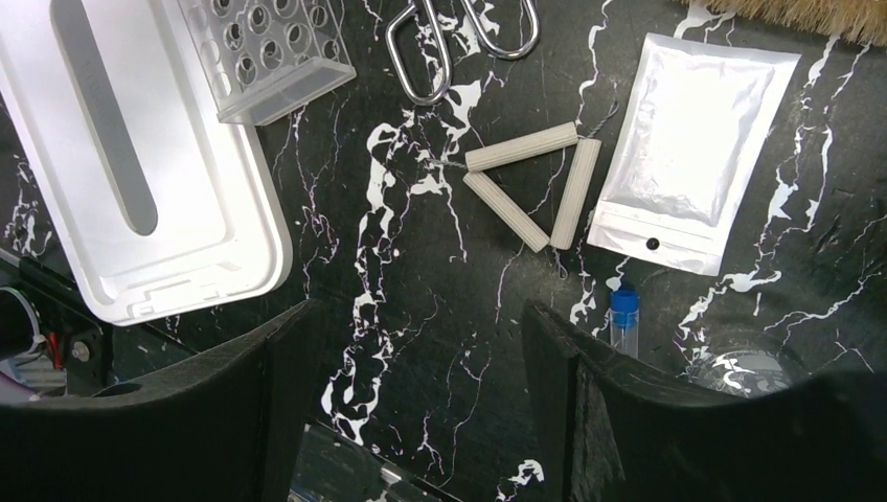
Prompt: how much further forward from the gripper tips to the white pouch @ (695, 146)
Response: 0.081 meters

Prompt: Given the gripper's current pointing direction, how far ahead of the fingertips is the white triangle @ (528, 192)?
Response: 0.093 meters

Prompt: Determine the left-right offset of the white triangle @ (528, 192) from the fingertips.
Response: Right: 0.053 meters

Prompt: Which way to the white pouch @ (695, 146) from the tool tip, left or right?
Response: Right

